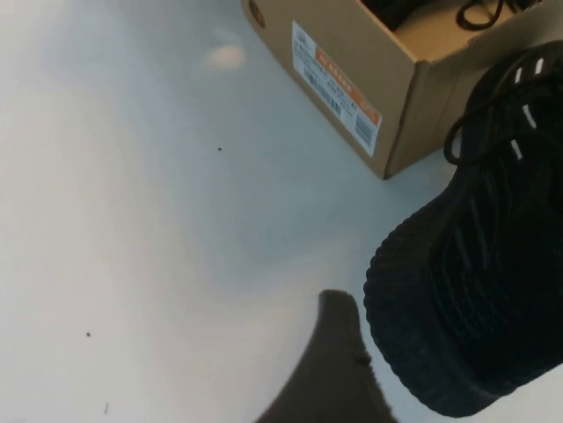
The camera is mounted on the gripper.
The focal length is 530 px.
Input: I'd like to know which is nearer the camera: the box @ (339, 84) or the surface at (98, 63).
Output: box @ (339, 84)
Input: The surface at (187, 129) — depth, in centimeters? Round it. Leave out the unit.
Output: 44
Input: What distance is the surface at (398, 133) from the camera at, in centimeters? Round it. Leave out the unit.
Output: 36
Input: So how far away from us is the surface at (106, 289) in this picture, in centimeters? Round it. Leave out the unit.
Output: 38
Input: depth from camera for the surface at (190, 39)
Give it in centimeters. Round it. Leave out the unit.
Output: 49
